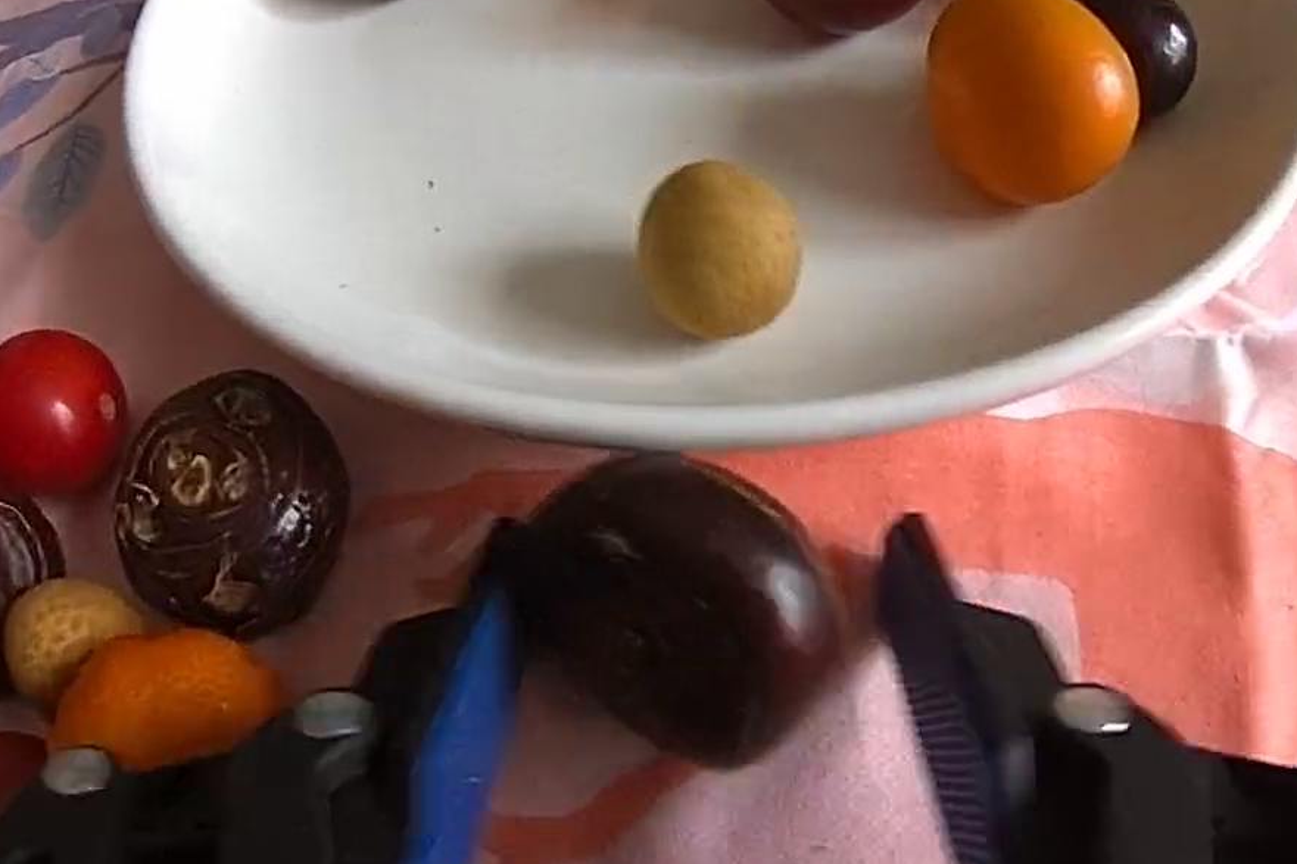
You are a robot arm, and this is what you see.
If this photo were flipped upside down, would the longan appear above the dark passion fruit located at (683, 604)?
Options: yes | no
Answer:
no
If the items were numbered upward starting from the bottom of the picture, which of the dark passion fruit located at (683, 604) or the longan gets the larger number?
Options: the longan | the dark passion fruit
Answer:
the longan
